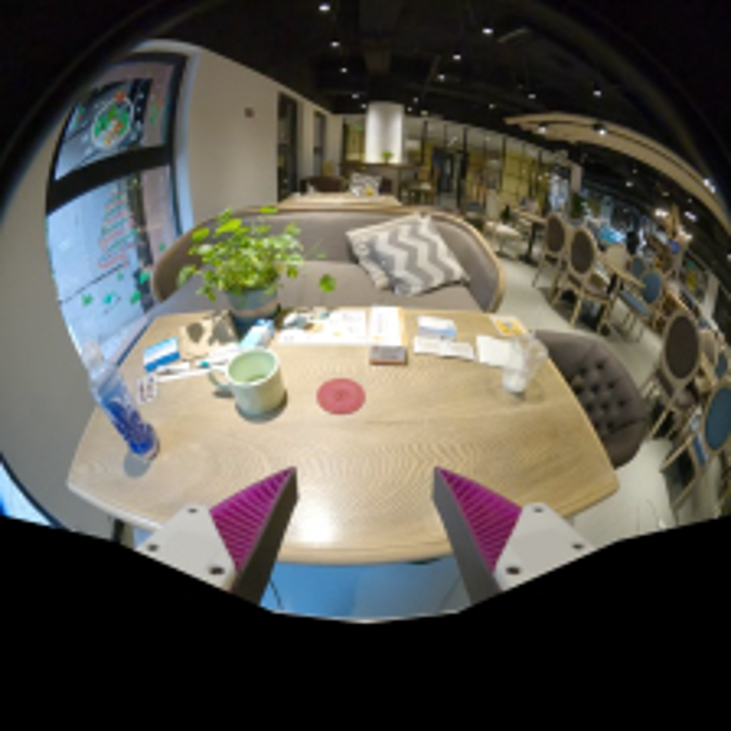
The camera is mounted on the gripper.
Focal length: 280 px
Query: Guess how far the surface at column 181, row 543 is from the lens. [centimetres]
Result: About 6.4 centimetres
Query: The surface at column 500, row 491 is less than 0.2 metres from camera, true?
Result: No
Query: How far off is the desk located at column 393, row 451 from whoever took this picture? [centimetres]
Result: About 44.6 centimetres
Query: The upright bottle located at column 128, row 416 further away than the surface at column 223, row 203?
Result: No
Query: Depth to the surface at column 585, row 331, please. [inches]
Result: About 85.9 inches
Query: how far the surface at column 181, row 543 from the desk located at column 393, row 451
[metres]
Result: About 0.404 metres
